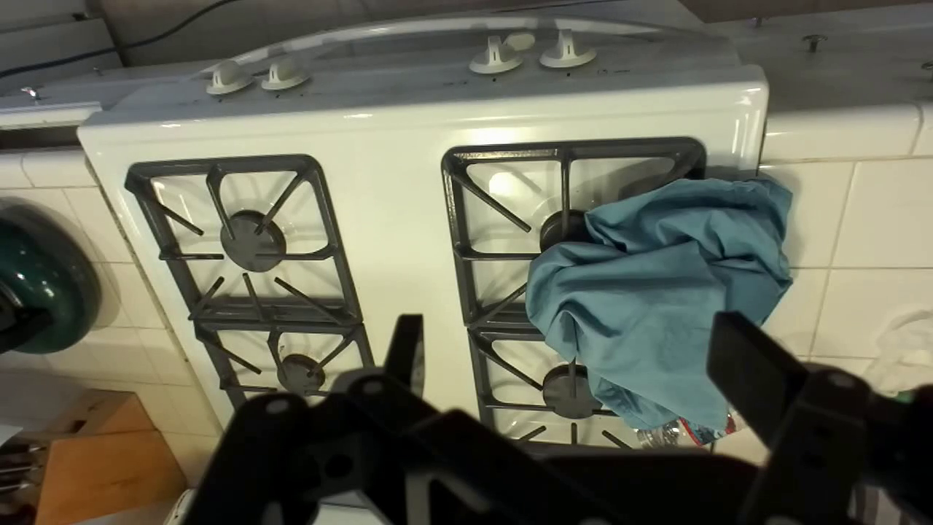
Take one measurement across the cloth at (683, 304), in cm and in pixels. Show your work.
Real span ≈ 24.7 cm
Edge pixels: (525, 304), (776, 304)
Span in the image = 776 - 525 = 251 px
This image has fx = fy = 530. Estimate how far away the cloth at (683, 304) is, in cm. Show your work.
Depth = focal length · real span / span in the image = 530 · 24.7 / 251 = 52.2 cm
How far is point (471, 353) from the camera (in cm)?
69.1
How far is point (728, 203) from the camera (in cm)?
50.9
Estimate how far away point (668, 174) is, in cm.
51.2
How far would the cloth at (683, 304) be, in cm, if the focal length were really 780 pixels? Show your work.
Depth = focal length · real span / span in the image = 780 · 24.7 / 251 = 76.8 cm
